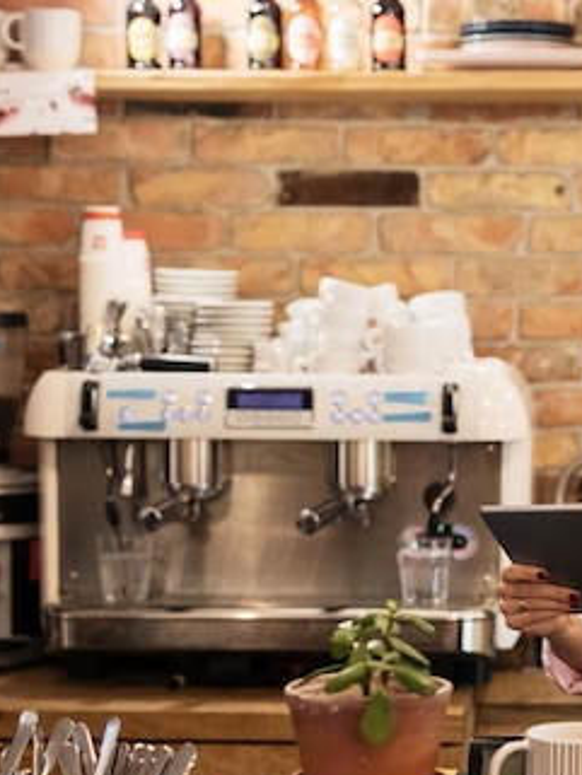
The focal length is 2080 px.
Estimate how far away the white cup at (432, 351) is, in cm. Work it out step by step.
Opposite edges: (381, 350), (471, 350)
Real size ≈ 16.4 cm
Size in the image = 471 − 381 = 90 px
Depth = focal length × real size ÷ size in the image = 2080 × 16.4 ÷ 90 = 379.0 cm
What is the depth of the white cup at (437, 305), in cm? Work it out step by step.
Opposite edges: (407, 306), (467, 304)
Real size ≈ 11.3 cm
Size in the image = √((467 − 407)² + (306 − 304)²) = 60 px
Depth = focal length × real size ÷ size in the image = 2080 × 11.3 ÷ 60 = 391.7 cm
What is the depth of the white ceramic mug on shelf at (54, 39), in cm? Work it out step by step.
Opposite edges: (18, 39), (82, 39)
Real size ≈ 12.5 cm
Size in the image = 82 − 18 = 64 px
Depth = focal length × real size ÷ size in the image = 2080 × 12.5 ÷ 64 = 406.2 cm
